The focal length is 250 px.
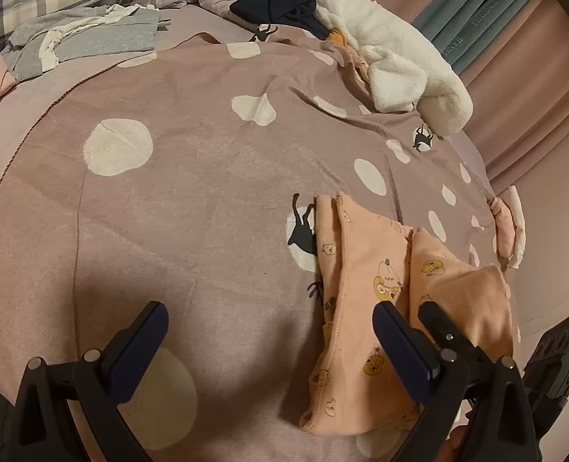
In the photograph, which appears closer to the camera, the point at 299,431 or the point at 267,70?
the point at 299,431

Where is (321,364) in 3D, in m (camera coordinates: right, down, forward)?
(0.026, 0.092, 0.150)

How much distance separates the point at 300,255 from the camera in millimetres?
202

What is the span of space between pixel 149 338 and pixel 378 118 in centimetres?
55.0

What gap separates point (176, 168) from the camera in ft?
0.60

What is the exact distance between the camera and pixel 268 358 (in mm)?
146

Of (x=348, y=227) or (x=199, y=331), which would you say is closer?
(x=199, y=331)

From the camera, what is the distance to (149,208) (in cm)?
15.4

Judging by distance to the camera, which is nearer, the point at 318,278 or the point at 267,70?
the point at 318,278

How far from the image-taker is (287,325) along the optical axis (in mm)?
165

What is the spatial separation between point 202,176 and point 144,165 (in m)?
0.05

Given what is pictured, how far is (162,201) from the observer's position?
6.40 inches

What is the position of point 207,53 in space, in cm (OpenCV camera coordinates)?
(-11.7, -27.9, 29.4)

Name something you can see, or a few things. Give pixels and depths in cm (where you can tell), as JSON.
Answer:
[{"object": "mauve spotted bedspread", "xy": [192, 196], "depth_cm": 17.8}, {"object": "white fluffy blanket", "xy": [404, 65], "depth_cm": 44.7}, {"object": "small peach garment", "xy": [352, 292], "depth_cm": 19.1}, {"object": "dark navy garment", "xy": [276, 7]}]

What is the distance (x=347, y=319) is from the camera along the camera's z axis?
17.5cm

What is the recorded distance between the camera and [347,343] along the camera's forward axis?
164 millimetres

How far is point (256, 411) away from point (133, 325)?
0.323 feet

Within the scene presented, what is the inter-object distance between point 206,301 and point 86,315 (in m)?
0.08
